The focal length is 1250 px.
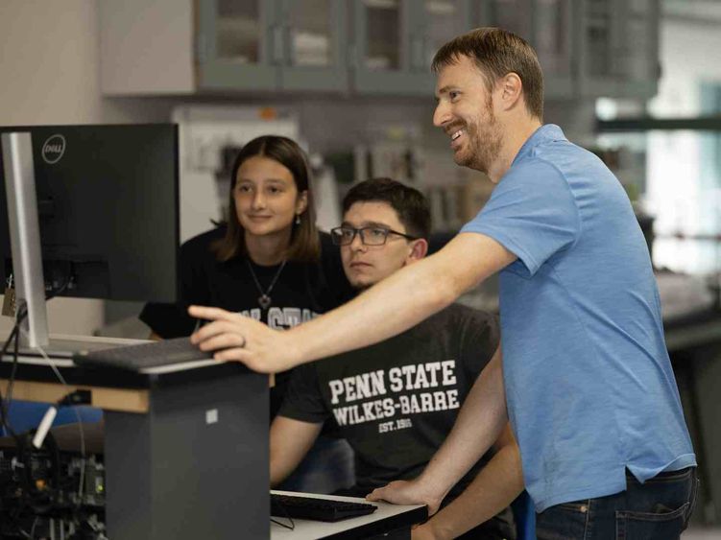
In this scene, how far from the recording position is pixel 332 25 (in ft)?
14.1

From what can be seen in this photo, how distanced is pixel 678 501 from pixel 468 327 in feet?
2.71

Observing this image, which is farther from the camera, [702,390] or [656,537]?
[702,390]

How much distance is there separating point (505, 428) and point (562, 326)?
2.50 feet

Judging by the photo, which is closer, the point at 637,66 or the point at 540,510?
the point at 540,510

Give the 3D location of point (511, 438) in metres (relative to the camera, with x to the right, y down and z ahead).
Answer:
(0.32, 0.36, 2.67)

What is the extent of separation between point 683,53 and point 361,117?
8.28 feet

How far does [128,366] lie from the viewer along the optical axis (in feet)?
5.94

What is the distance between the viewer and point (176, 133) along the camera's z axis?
1972mm

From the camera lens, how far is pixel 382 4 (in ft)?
14.9

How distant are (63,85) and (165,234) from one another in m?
2.01

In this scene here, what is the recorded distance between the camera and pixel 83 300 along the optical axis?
3.89 meters

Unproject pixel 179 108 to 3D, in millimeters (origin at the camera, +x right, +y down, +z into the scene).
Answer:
(-584, -519, 4016)

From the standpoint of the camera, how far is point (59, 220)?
2.11m

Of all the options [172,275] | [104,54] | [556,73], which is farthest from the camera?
[556,73]

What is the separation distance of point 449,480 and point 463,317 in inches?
19.5

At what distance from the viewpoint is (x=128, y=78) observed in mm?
3881

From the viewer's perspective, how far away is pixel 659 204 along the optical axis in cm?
643

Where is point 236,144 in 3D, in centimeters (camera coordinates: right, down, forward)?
(-41, -42, 412)

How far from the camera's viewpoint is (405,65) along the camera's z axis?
15.1ft

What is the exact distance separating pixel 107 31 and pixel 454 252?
2.35 metres

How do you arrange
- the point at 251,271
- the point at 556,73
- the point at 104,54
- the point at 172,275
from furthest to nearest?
1. the point at 556,73
2. the point at 104,54
3. the point at 251,271
4. the point at 172,275

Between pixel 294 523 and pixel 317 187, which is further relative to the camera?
pixel 317 187
